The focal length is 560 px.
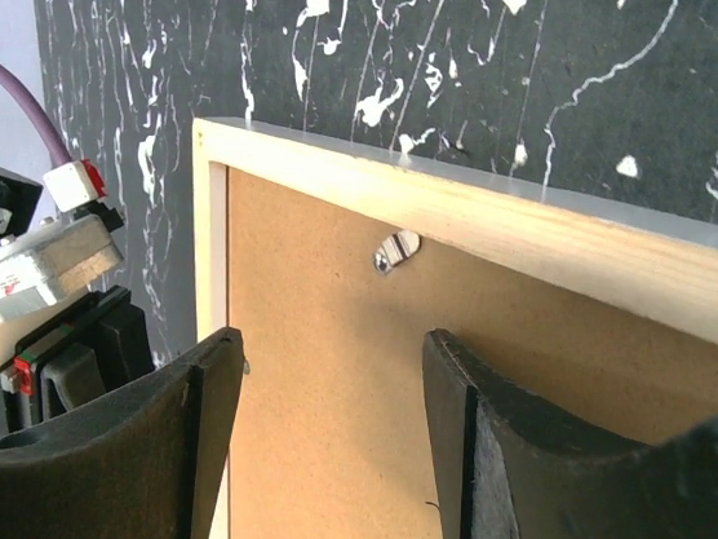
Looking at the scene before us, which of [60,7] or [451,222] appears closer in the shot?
[451,222]

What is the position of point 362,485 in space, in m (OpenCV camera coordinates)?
(0.001, 0.076, 0.197)

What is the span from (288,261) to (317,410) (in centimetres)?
5.7

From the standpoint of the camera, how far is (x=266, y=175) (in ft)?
0.65

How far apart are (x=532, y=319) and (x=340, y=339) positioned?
7.9 cm

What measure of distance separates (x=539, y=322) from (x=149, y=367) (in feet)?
0.75

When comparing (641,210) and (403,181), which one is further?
(403,181)

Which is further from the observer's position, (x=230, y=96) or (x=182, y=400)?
(x=230, y=96)

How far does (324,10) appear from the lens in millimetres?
185

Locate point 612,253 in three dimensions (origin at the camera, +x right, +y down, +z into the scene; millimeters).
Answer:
(49, -3, 107)

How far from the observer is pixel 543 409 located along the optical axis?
8.8cm

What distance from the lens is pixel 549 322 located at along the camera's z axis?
127 mm

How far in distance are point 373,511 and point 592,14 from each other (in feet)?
0.53

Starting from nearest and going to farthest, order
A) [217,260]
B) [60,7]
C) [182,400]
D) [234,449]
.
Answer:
[182,400] → [217,260] → [234,449] → [60,7]

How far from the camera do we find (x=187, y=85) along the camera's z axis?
27.3 cm

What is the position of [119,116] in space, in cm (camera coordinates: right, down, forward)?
(-15.3, -9.7, 35.7)

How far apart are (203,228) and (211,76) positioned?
0.07 metres

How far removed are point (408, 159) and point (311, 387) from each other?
98 mm

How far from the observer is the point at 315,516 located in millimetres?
224

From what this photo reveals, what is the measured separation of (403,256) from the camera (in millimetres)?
158

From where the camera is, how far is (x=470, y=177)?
5.45 inches

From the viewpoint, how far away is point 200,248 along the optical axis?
239 mm

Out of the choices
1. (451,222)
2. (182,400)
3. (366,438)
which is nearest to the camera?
(182,400)
